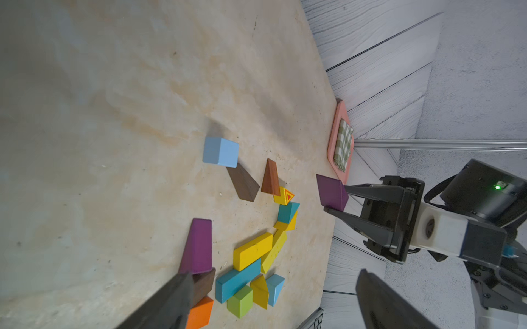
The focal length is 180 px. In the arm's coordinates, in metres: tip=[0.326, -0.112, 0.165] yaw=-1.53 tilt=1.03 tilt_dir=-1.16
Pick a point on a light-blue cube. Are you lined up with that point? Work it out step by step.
Light-blue cube: pixel (220, 152)
Where the gripper would land if lowered vertically: (137, 217)
Error right in the image ≈ 0.079 m
Error up in the image ≈ 0.055 m
Image right, in the arm's axes = (cos(yaw), sin(yaw)) = (cos(-1.53), sin(-1.53)) = (0.041, -0.999)
Image up, in the arm's axes = (-sin(yaw), cos(yaw)) = (0.999, 0.041)
Move = error right × image right + error up × image up = 0.079 × (0.041, -0.999) + 0.055 × (0.999, 0.041) = (0.058, -0.077) m
Target = tip + move = (0.326, -0.112) + (0.058, -0.077) = (0.384, -0.189) m
Distance to move = √(0.058² + (-0.077)²) = 0.096 m
Lined up (within 0.02 m)? 0.096 ≥ 0.02, so no
